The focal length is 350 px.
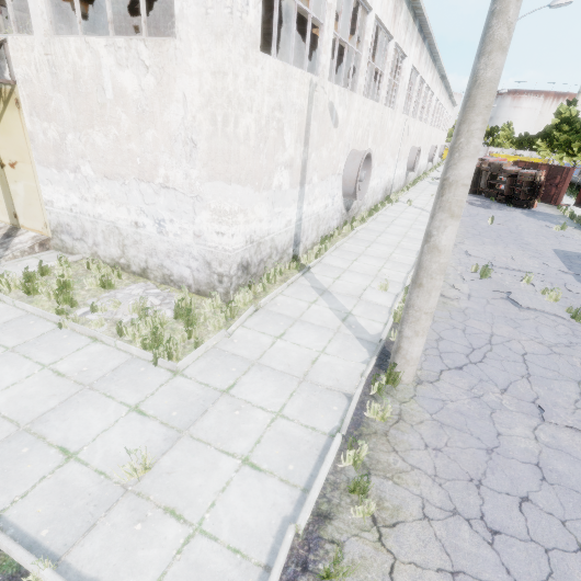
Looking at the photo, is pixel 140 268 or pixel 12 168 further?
pixel 12 168

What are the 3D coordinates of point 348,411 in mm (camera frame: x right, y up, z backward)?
(926, -1951, -5535)

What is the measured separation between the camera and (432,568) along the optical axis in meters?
3.68

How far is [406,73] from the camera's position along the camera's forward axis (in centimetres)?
2044

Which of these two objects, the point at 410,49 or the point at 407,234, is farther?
the point at 410,49

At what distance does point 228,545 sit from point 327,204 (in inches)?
463

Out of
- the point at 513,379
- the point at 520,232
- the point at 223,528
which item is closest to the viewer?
the point at 223,528

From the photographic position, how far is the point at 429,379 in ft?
22.0

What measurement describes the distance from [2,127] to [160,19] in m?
21.9

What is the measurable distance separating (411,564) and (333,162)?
39.8 ft

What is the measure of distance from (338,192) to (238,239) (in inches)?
292

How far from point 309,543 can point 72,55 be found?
34.4 feet

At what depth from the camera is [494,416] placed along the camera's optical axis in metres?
5.92

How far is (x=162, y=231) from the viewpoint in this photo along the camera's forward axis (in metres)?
8.87

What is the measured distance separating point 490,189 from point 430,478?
32102 mm

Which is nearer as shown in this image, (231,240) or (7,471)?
(7,471)

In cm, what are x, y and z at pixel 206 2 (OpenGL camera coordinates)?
(-149, 512, -649)

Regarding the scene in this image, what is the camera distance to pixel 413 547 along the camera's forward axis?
12.7ft

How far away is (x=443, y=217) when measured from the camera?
5.27 meters

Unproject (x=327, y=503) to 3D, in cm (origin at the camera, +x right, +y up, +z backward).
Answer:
(46, -266, -426)

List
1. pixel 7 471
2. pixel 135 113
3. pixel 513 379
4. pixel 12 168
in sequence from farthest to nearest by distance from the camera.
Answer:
pixel 12 168 > pixel 135 113 > pixel 513 379 > pixel 7 471

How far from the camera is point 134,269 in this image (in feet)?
32.2

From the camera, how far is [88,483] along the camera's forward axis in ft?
14.0
